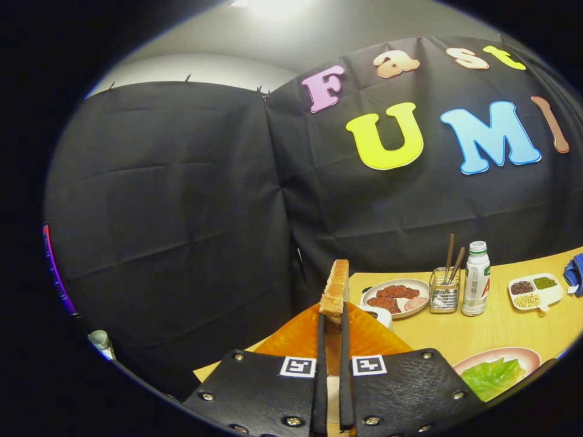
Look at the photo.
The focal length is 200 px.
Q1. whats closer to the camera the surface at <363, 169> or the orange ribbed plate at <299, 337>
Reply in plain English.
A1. The orange ribbed plate at <299, 337> is in front.

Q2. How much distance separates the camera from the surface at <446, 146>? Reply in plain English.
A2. The surface at <446, 146> sits about 54 cm away.

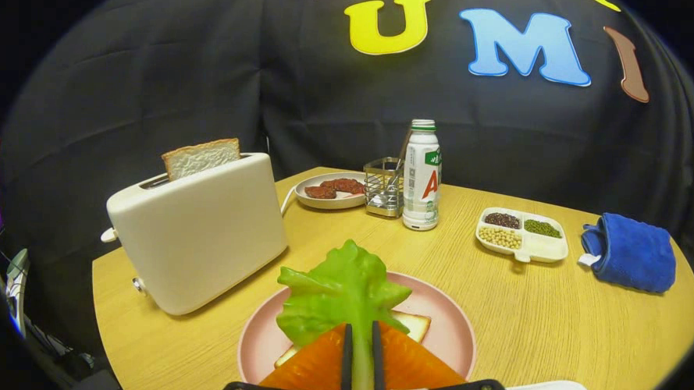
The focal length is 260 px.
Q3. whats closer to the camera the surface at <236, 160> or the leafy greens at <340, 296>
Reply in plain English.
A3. The leafy greens at <340, 296> is in front.

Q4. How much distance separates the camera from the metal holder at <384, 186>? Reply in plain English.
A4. The metal holder at <384, 186> sits about 49 cm away.

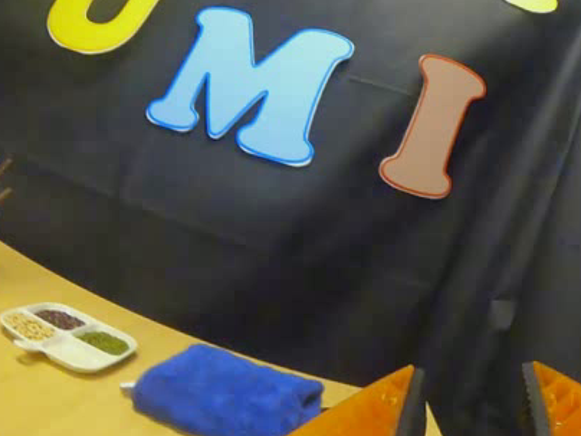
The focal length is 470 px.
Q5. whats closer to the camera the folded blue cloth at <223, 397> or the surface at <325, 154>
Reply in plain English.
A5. The folded blue cloth at <223, 397> is in front.

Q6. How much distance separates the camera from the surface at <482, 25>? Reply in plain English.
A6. The surface at <482, 25> sits about 93 cm away.

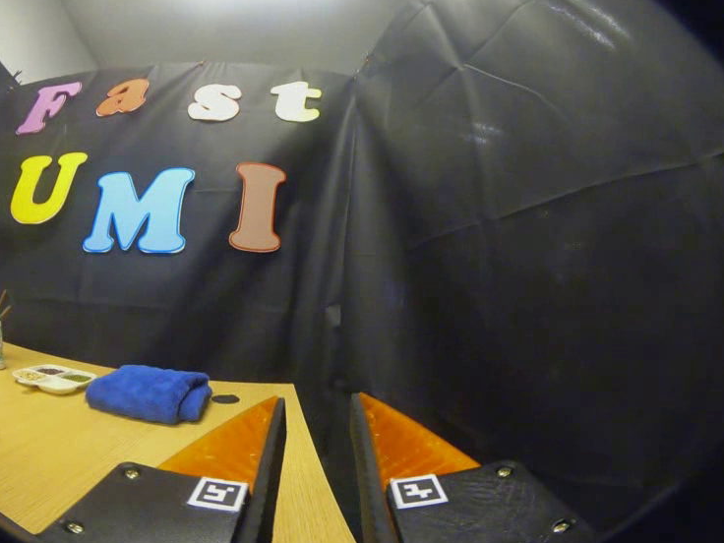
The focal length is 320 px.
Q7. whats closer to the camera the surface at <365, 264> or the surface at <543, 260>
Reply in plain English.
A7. The surface at <543, 260> is in front.

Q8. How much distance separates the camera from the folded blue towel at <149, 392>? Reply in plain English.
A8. The folded blue towel at <149, 392> sits about 37 cm away.

